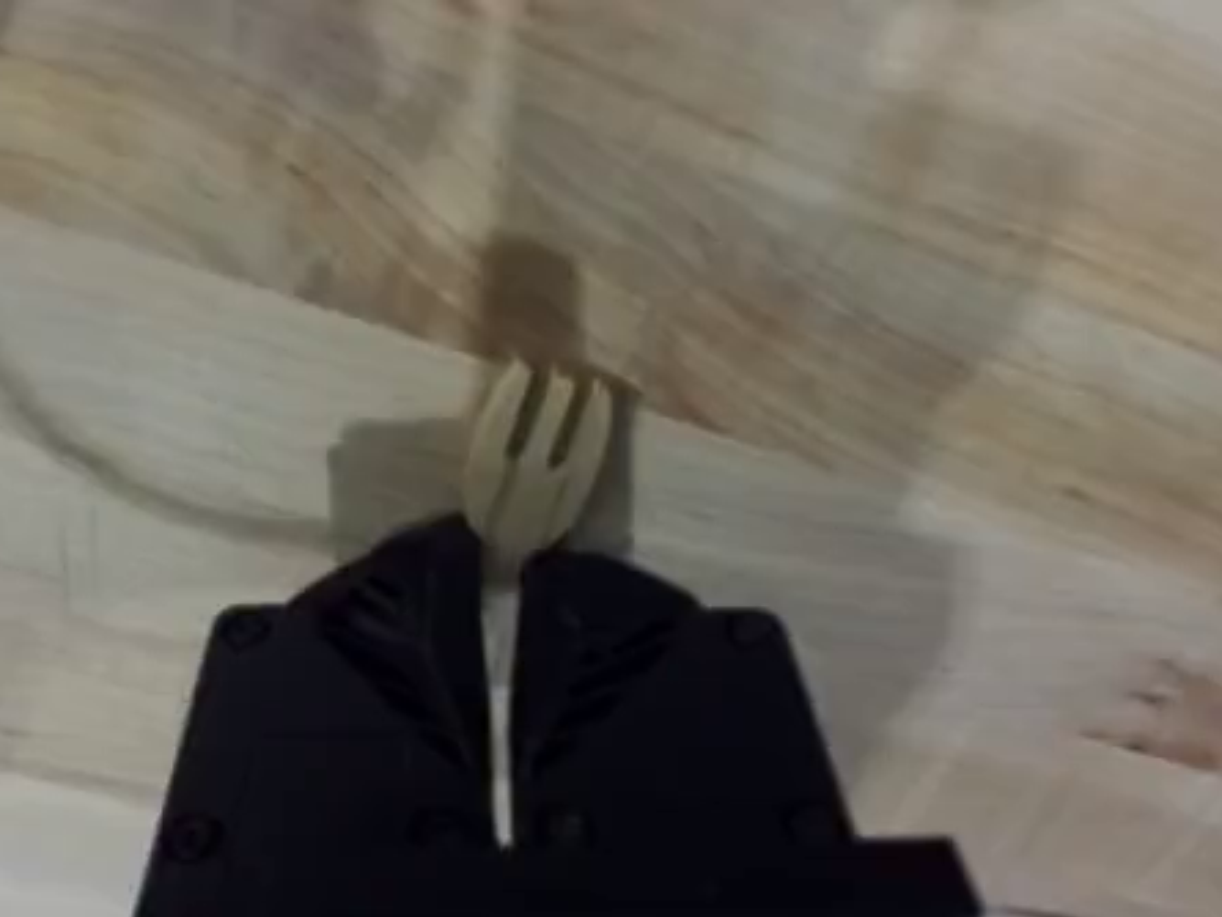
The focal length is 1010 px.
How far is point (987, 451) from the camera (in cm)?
20.0
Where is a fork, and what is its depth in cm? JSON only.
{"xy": [539, 440], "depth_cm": 19.9}
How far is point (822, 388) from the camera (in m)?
0.193
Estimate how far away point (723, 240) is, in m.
0.179
